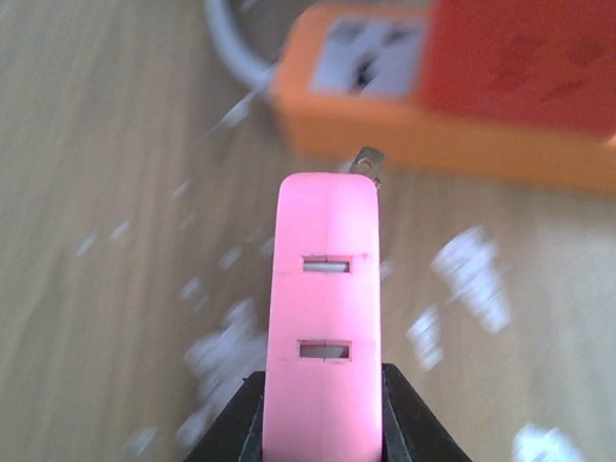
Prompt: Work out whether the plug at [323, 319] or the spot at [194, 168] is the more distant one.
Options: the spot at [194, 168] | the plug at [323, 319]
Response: the spot at [194, 168]

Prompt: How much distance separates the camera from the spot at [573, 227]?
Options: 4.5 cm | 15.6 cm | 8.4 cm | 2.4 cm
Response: 15.6 cm

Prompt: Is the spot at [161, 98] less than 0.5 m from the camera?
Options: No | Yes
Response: Yes

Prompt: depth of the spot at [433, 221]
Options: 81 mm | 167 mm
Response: 167 mm

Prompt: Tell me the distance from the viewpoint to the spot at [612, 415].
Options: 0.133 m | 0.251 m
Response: 0.133 m

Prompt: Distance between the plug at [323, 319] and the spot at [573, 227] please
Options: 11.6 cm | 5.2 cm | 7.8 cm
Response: 11.6 cm

